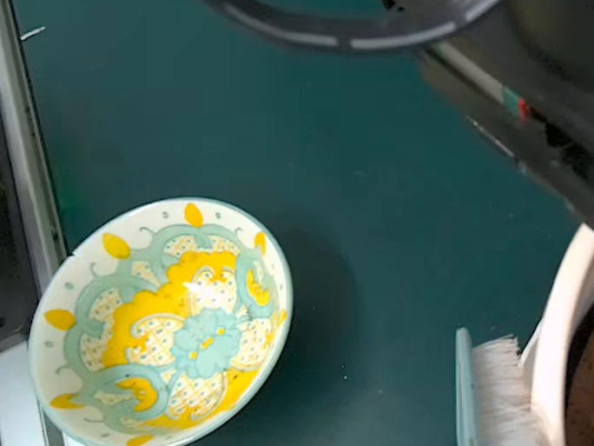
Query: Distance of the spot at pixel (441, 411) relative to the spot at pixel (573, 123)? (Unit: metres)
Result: 0.241 m.
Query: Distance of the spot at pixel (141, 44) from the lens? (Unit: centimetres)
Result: 50.6 cm.
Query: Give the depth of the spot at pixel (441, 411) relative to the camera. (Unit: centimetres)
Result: 30.8 cm.
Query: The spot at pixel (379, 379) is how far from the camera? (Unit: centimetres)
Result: 32.7 cm.
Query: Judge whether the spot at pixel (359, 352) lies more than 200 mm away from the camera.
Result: Yes.
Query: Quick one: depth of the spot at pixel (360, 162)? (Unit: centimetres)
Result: 40.0 cm.
